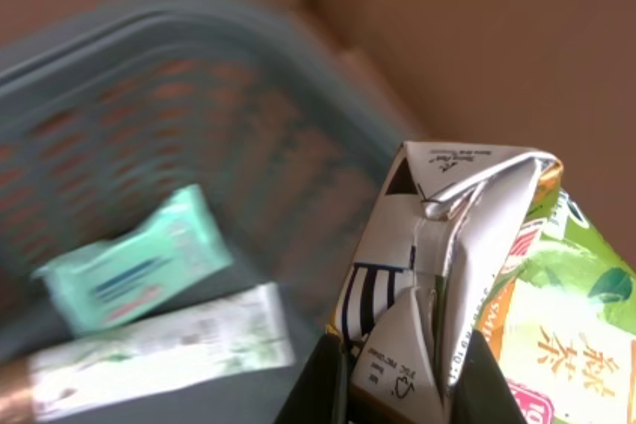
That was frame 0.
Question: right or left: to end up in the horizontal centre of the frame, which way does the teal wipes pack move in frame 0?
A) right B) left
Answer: A)

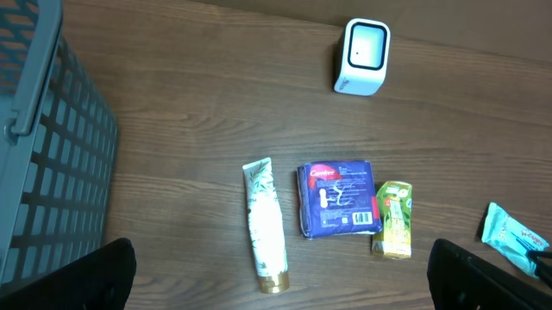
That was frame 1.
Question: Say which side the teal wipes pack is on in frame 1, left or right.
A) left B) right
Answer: B)

